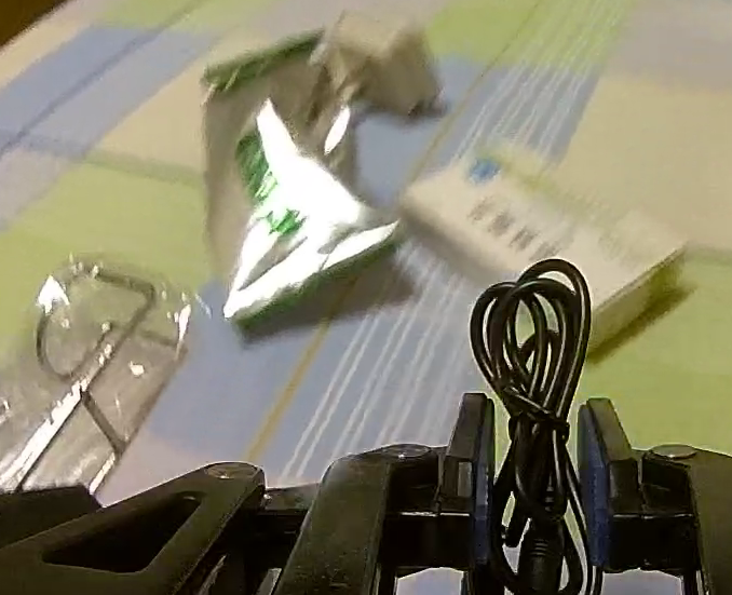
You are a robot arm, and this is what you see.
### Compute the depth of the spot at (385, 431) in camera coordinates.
around 12.2 inches

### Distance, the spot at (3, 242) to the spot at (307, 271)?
around 7.8 inches

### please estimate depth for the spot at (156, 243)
around 16.3 inches

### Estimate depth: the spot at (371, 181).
around 17.1 inches

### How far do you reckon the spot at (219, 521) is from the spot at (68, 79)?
around 22.2 inches

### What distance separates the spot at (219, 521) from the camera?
around 3.2 inches

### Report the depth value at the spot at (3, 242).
around 16.9 inches

